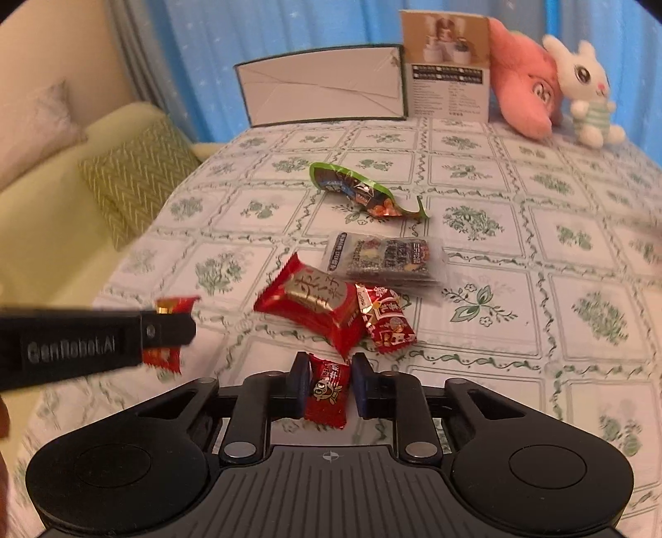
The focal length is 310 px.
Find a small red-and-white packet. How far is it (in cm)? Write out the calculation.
Location: (385, 319)
Endpoints: (369, 286), (398, 349)
Size in the image = sqrt((398 - 369)**2 + (349 - 286)**2) = 69 px
Actual size ~ 4.1 cm
Depth = focal length * actual size / size in the image = 310 * 4.1 / 69 = 18.4 cm
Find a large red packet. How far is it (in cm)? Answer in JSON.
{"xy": [310, 306], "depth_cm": 17.3}
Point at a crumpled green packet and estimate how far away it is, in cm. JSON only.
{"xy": [360, 190], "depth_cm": 25.4}
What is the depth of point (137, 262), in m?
0.274
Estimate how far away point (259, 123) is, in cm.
47.9
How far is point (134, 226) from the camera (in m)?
0.898
